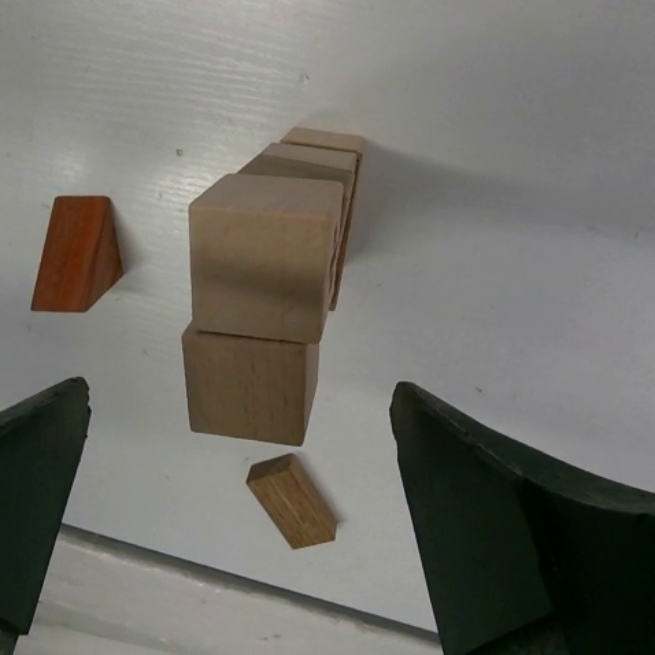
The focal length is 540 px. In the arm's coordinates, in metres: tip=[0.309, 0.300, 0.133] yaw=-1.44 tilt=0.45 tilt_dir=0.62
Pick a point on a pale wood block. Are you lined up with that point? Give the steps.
Pale wood block: pixel (251, 387)
Where the gripper would land: (238, 392)
Error right in the picture ≈ 0.009 m
Error up in the picture ≈ 0.016 m
Picture right, in the arm's axes = (cos(yaw), sin(yaw)) = (cos(-1.44), sin(-1.44)) = (0.130, -0.991)
Picture up, in the arm's axes = (-sin(yaw), cos(yaw)) = (0.991, 0.130)
Move = error right × picture right + error up × picture up = 0.009 × (0.130, -0.991) + 0.016 × (0.991, 0.130) = (0.017, -0.007) m
Goal = tip + move = (0.309, 0.300) + (0.017, -0.007) = (0.326, 0.293) m
Length of the move = √(0.017² + (-0.007)²) = 0.018 m
Lined up (within 0.02 m)? 0.018 < 0.02, so yes
